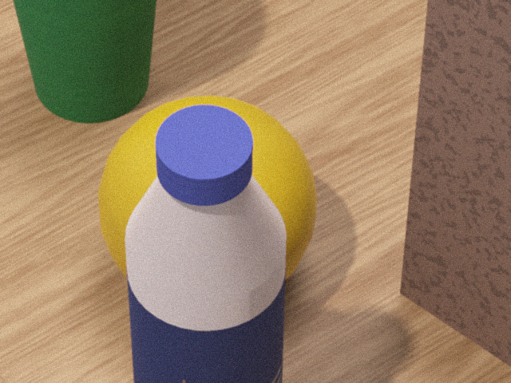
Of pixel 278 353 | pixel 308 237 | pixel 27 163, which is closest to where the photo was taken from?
pixel 278 353

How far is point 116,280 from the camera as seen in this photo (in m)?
0.856

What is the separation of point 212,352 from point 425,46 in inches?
4.82

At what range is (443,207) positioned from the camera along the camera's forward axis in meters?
0.797

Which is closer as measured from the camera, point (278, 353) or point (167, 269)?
point (167, 269)

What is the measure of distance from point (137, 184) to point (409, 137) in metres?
0.145

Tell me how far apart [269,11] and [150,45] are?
7.2 centimetres

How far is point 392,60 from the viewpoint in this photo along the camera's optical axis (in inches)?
36.51

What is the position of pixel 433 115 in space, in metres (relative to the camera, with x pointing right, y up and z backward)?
(0.060, 0.026, -0.766)

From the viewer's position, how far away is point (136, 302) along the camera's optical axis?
737mm

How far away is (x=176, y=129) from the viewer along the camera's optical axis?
69.6 cm

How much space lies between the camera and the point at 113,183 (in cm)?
81.1

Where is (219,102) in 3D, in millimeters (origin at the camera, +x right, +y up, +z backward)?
(-13, 32, -821)

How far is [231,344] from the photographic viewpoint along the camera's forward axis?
735 mm

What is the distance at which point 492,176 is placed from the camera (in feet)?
2.511

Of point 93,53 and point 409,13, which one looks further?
point 409,13

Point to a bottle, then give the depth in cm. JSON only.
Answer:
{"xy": [206, 259], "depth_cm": 70.7}
